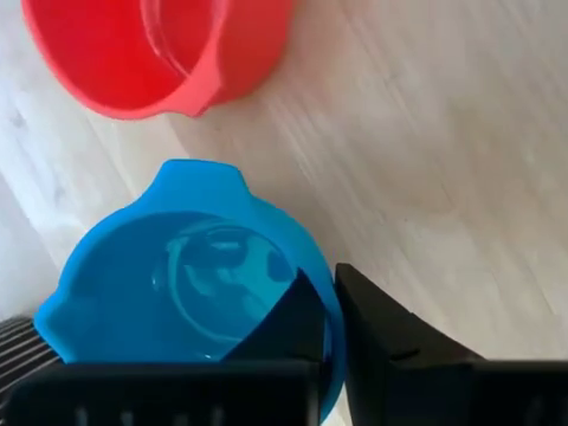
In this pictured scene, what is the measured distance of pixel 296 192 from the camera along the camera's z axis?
0.531ft

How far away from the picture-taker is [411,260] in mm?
147

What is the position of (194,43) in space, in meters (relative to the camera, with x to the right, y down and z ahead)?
(-0.036, -0.069, 0.158)

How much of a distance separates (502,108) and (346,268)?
75 millimetres

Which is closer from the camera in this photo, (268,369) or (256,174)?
(268,369)

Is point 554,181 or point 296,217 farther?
point 296,217

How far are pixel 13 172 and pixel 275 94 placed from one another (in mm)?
195

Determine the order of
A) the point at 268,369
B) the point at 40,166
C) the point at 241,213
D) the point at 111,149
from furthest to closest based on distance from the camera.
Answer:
the point at 40,166 → the point at 111,149 → the point at 241,213 → the point at 268,369

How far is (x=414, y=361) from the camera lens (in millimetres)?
55

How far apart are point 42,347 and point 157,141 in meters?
0.176

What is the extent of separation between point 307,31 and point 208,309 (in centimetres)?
10.6

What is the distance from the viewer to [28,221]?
256mm

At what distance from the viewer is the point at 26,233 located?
0.261 m

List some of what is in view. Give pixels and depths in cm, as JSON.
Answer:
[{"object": "light blue measuring cup", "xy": [181, 284], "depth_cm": 12.6}, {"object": "red measuring cup", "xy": [159, 53], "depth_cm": 15.8}, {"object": "pale wooden table", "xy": [484, 154], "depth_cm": 12.6}]

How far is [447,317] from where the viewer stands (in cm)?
14.5

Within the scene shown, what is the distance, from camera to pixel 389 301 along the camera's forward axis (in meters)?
0.078

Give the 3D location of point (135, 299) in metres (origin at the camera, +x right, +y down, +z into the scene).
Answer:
(-0.045, 0.026, 0.117)

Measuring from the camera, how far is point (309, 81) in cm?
14.7
